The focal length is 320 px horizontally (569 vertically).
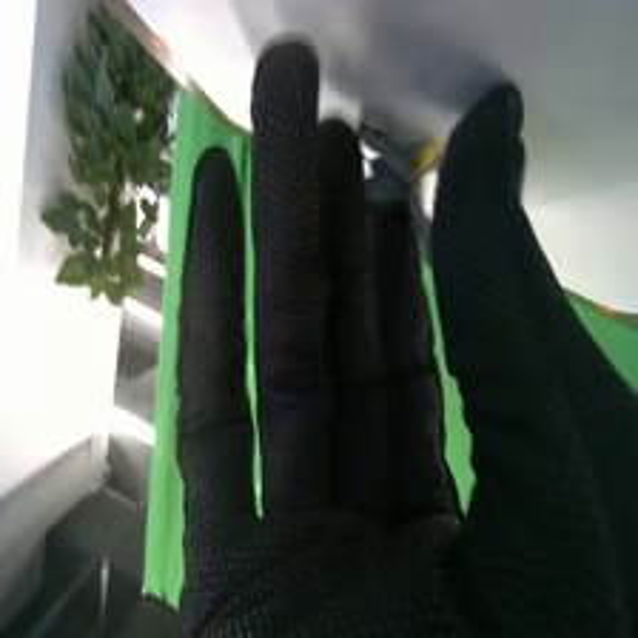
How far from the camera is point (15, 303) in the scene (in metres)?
2.264

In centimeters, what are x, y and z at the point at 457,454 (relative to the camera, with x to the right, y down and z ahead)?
(47.4, 27.2, 112.6)

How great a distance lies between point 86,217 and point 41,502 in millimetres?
1494

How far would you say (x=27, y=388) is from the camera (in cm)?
245.2

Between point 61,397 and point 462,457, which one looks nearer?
point 462,457

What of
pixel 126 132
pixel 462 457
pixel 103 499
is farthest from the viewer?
pixel 103 499

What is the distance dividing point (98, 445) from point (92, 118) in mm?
2029

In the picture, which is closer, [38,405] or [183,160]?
[183,160]

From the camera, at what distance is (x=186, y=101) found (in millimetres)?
1133

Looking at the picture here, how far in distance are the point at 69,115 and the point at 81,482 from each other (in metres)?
2.060

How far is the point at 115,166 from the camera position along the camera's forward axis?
2.445 m

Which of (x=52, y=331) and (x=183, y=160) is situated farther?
(x=52, y=331)

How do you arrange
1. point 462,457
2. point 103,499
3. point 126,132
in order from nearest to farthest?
point 462,457, point 126,132, point 103,499

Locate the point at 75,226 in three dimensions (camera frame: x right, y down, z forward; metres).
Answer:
(-1.873, -0.387, 2.422)

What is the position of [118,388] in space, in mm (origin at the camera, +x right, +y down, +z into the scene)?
(-2316, 460, 3631)

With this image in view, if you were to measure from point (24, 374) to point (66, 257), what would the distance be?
1.872 feet

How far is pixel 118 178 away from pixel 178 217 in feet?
5.651

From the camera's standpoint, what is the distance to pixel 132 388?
143.70 inches

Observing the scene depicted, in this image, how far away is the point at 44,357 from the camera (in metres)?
2.547

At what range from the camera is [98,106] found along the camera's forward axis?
2301 mm

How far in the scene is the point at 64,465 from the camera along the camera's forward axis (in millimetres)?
2947

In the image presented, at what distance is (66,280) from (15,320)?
13.09 inches

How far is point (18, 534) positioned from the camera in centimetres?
258.0
